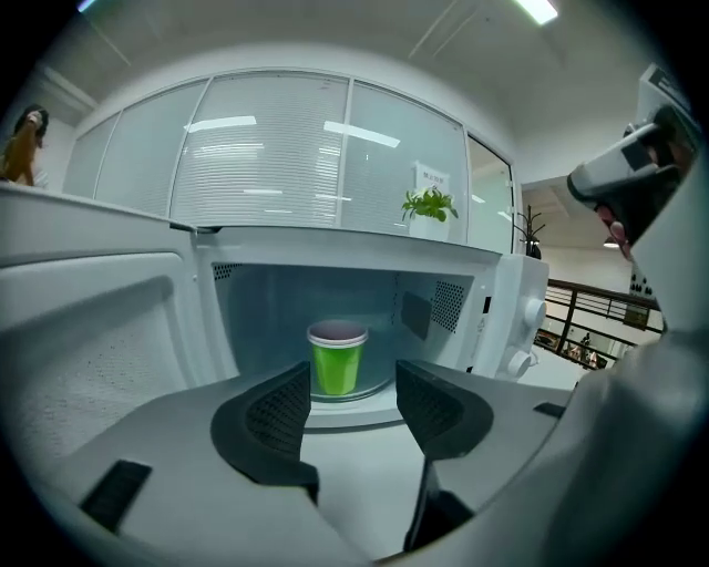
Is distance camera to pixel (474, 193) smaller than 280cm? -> Yes
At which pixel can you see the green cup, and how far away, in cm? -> (336, 358), 19cm
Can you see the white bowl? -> No
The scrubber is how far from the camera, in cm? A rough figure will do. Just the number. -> Not in view
